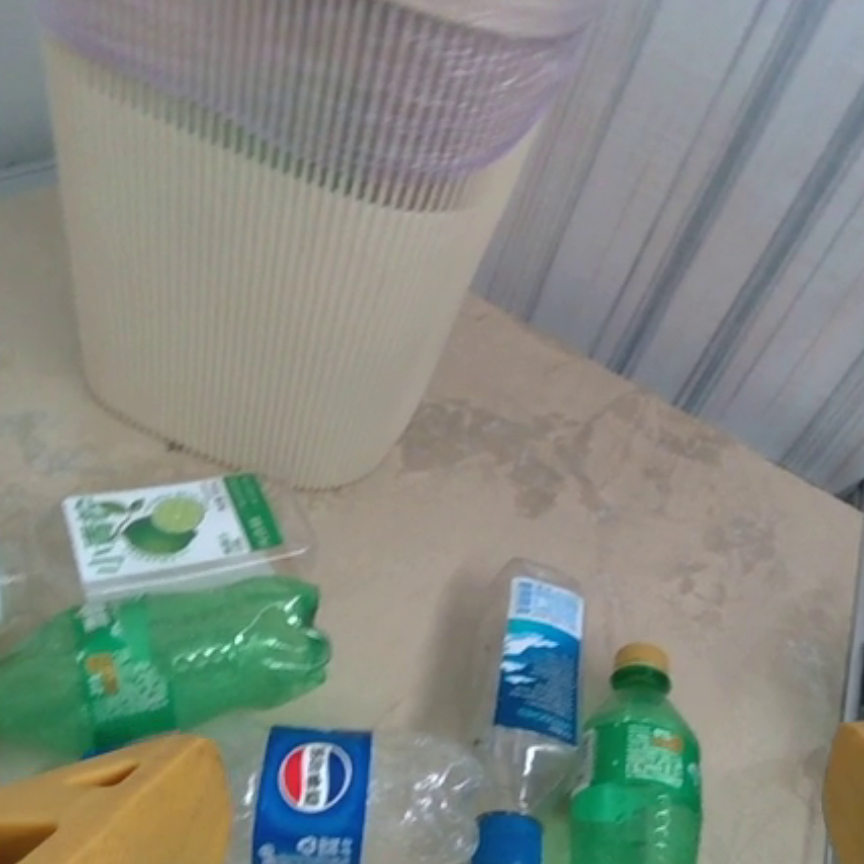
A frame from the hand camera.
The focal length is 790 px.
If I poke the left side of the Pepsi bottle located at [359, 804], as seen in the image, does it move closer to the green bottle located at [632, 844]? yes
Would panning the wrist camera slightly right bring the green bottle located at [632, 844] nearer the image centre? yes
